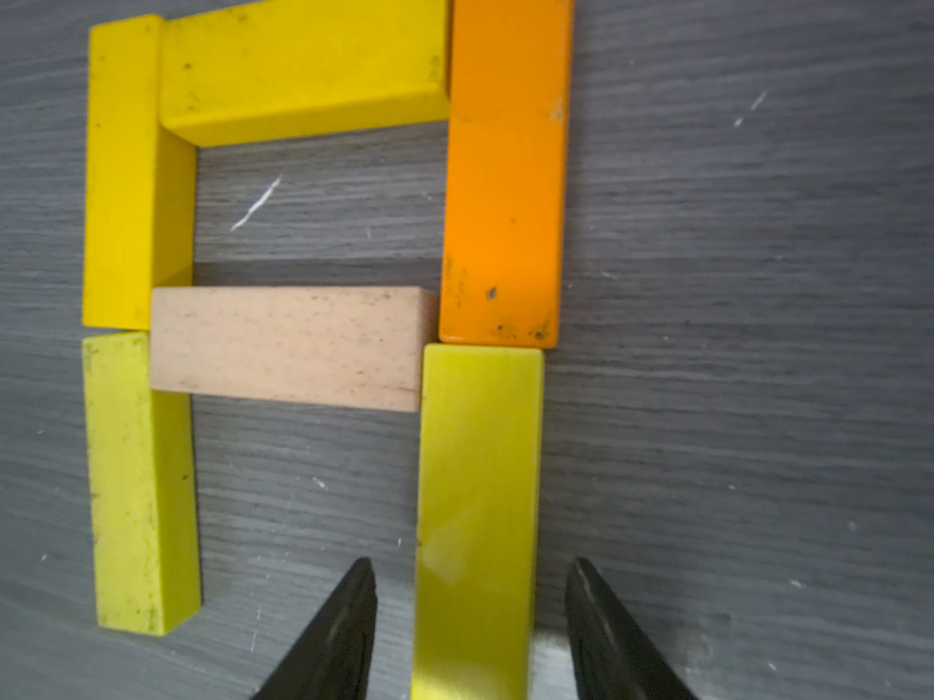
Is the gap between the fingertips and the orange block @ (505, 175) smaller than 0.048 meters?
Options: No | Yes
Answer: No
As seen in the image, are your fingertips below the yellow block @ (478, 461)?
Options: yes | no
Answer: yes
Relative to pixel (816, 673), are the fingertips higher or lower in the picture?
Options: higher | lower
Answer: higher
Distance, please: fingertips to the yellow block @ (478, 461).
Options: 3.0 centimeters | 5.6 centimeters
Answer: 3.0 centimeters
